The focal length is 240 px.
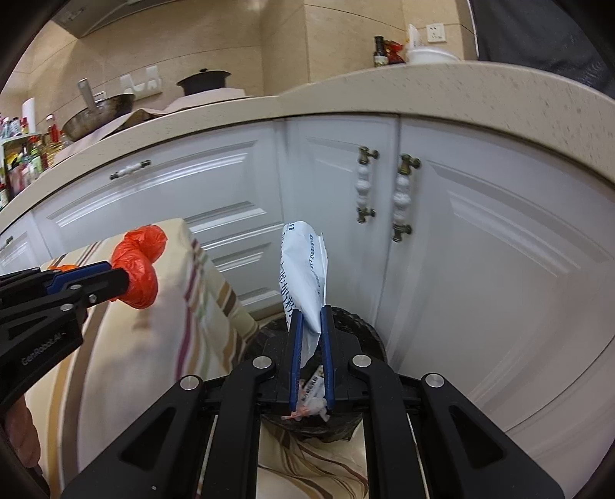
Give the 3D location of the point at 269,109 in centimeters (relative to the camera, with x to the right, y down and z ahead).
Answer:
(-10.3, -37.3, 50.3)

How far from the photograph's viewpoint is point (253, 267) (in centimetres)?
75.2

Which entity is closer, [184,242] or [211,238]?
[184,242]

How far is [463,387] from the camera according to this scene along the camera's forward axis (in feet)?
0.852

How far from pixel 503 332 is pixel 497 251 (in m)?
0.096

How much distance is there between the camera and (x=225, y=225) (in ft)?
2.095

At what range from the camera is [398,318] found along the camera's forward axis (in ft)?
1.272

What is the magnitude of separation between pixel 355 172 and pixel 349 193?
0.049m

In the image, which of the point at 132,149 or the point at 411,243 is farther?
the point at 132,149

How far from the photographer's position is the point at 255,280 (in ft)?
2.555

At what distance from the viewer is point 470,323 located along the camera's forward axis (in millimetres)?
240

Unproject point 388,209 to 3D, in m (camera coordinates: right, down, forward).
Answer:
(0.115, -0.071, 0.330)

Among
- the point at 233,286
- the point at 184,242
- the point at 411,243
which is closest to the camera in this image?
the point at 411,243

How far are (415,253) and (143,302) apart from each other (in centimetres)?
32.1

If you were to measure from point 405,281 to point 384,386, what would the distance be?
0.308 meters

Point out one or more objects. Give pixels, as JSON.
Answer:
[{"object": "black-lined trash bin", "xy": [361, 329]}]

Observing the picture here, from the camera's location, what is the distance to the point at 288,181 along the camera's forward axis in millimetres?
652

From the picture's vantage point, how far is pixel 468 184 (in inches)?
7.81
